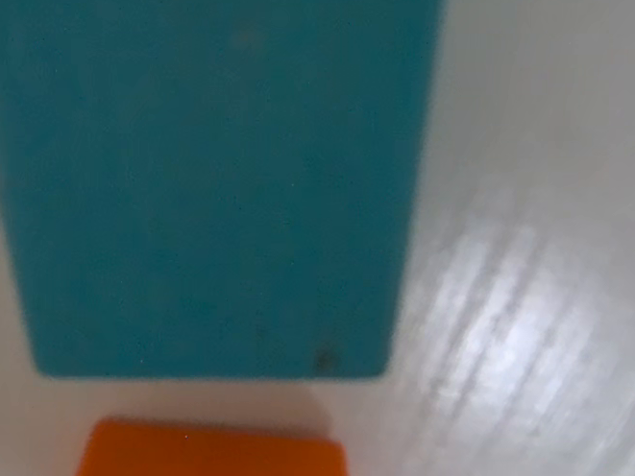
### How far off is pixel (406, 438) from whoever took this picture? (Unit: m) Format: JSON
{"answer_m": 0.072}

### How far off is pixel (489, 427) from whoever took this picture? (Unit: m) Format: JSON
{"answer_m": 0.072}

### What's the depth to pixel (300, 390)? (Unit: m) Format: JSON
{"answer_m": 0.068}

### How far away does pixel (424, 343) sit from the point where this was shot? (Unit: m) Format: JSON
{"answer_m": 0.067}

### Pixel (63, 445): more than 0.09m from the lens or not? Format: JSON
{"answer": false}

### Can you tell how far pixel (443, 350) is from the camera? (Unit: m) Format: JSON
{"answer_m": 0.068}

